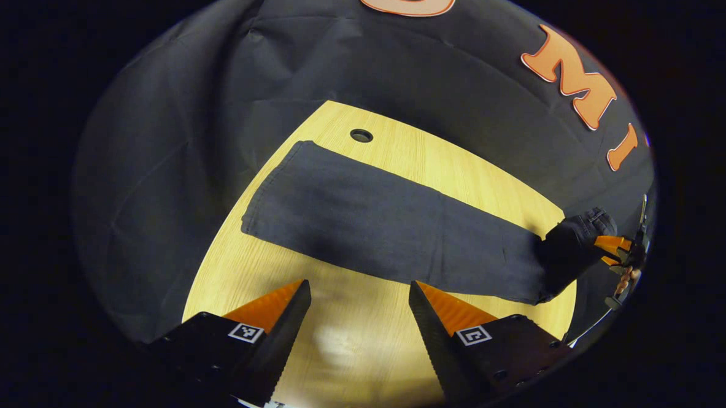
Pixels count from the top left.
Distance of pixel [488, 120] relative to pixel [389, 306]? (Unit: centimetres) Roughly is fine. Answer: I'd say 59 centimetres.
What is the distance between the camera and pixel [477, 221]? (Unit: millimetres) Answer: Depth: 361 millimetres.
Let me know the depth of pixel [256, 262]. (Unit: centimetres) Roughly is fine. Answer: 21 centimetres from the camera.
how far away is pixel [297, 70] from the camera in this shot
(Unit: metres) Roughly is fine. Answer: Estimated at 0.47 metres.
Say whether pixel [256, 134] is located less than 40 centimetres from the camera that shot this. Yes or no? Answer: No.
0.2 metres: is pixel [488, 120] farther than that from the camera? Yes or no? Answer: Yes.
